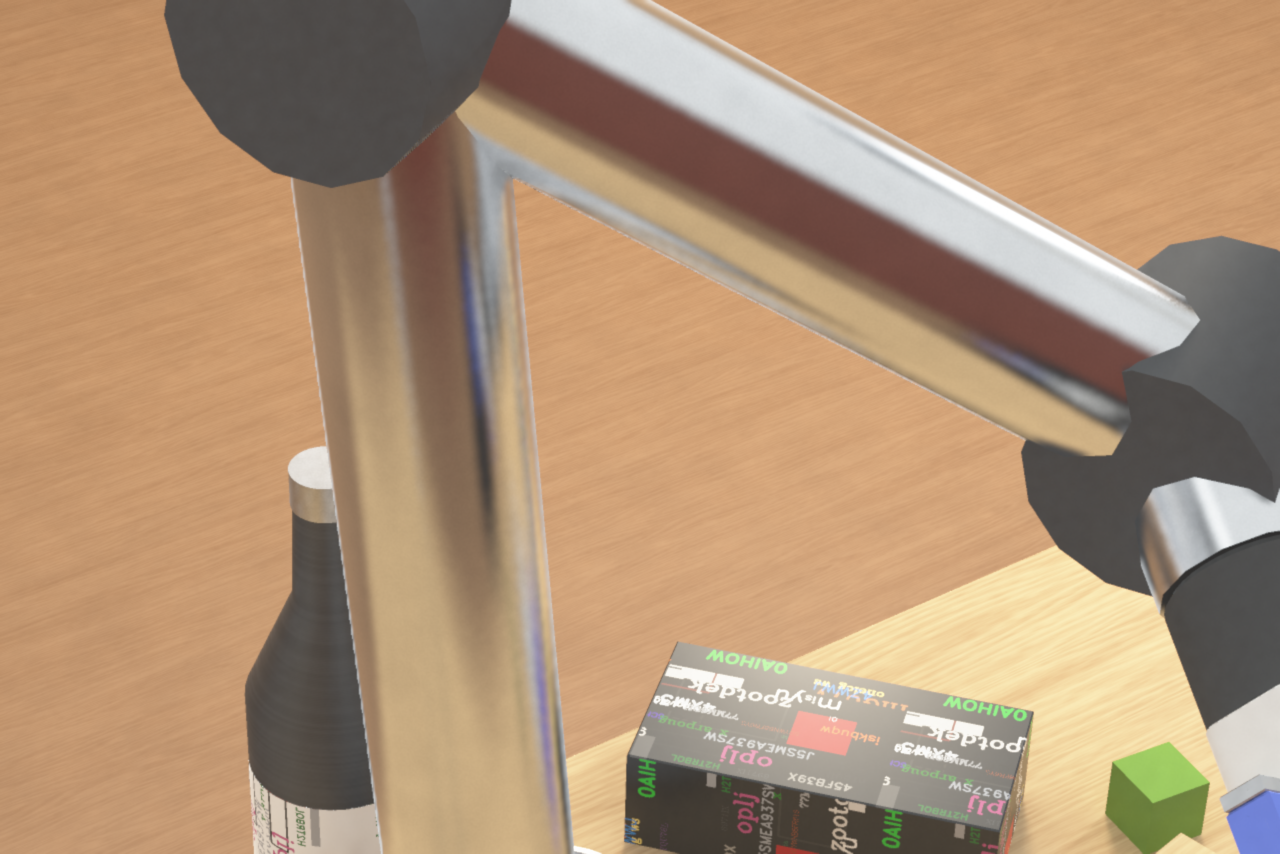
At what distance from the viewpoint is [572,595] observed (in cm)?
269.7

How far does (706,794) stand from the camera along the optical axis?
1507 mm

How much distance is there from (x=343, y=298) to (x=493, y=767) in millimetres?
197

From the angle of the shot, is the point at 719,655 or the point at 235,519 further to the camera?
the point at 235,519

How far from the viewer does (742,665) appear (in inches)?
61.60

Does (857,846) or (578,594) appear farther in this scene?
(578,594)

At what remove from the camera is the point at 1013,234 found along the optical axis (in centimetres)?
107.9

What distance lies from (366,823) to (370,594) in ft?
0.878

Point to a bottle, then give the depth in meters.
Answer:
(310, 696), 1.306 meters

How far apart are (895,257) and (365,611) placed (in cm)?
22.5

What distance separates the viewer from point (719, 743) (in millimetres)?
1515

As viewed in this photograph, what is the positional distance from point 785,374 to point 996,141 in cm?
51.9

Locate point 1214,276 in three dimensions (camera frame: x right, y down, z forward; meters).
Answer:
(0.209, -0.055, 1.146)

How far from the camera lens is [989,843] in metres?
1.474

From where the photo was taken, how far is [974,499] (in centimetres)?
282.7

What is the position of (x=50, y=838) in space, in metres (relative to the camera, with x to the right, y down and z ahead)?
(-0.456, 0.318, 2.430)

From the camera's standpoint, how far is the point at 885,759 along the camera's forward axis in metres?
1.508

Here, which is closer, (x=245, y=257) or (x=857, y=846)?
(x=857, y=846)
